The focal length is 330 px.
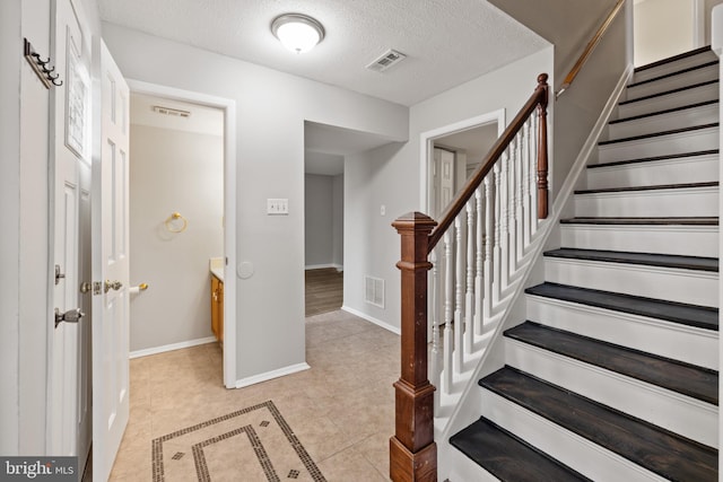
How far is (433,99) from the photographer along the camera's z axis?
3.12 m

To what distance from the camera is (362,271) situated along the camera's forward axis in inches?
163

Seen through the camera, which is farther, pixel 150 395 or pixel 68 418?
pixel 150 395

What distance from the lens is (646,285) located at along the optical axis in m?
1.61

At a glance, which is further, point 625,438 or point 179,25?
point 179,25

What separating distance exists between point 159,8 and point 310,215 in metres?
6.25

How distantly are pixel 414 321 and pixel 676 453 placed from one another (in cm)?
98

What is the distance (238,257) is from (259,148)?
32.8 inches

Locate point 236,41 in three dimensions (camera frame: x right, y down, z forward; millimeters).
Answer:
(-815, -1306, 2127)

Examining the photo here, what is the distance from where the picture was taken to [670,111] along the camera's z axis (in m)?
2.33

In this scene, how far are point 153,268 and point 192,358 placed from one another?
3.06 feet

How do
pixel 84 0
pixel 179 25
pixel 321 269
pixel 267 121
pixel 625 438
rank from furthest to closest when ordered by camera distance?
pixel 321 269
pixel 267 121
pixel 179 25
pixel 84 0
pixel 625 438

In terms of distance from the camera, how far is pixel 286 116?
8.44 feet

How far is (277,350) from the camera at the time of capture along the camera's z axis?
8.41 feet

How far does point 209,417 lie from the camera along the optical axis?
6.60ft

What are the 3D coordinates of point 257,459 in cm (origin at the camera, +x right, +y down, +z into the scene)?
(-53, 110, 164)

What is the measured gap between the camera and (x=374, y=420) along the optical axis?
1.98 meters

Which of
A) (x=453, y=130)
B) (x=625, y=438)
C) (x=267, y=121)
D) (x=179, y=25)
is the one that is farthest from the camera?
(x=453, y=130)

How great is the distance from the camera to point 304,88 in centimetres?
265

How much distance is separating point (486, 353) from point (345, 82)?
2.35 meters

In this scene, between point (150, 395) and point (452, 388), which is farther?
point (150, 395)

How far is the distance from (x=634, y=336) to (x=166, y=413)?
2600 millimetres

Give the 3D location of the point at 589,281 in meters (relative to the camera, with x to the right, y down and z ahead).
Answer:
(1.27, 0.23, 1.81)
